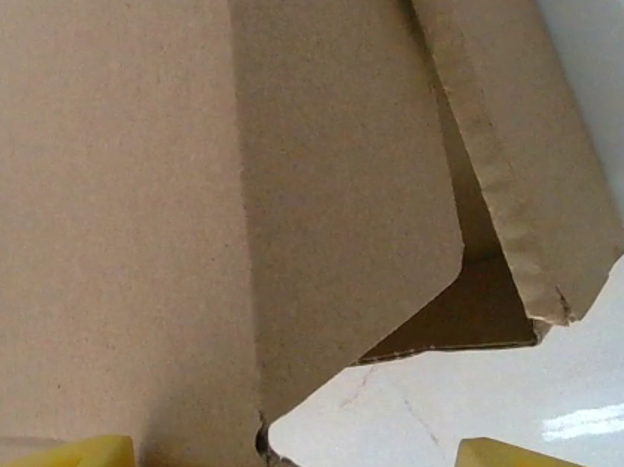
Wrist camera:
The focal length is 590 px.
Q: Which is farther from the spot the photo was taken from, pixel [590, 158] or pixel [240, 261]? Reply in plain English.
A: Pixel [590, 158] sits farther back.
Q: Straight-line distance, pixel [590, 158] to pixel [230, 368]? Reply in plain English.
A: ~114 millimetres
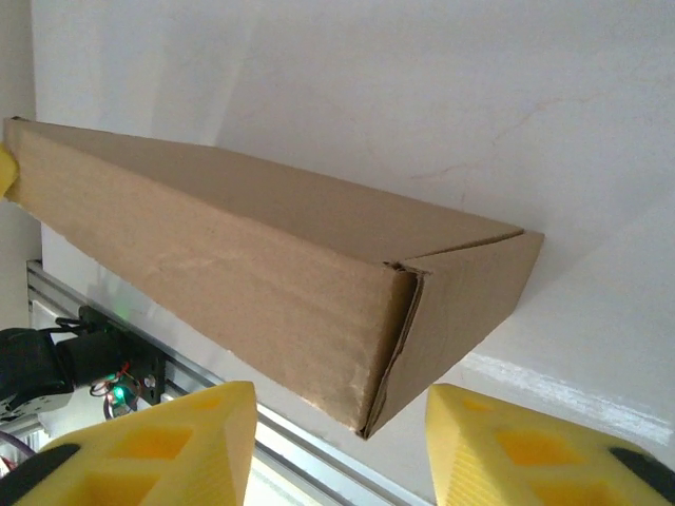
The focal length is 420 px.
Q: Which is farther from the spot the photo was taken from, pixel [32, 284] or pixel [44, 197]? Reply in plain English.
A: Pixel [32, 284] sits farther back.
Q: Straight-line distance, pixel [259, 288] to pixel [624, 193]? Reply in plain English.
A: ~187 millimetres
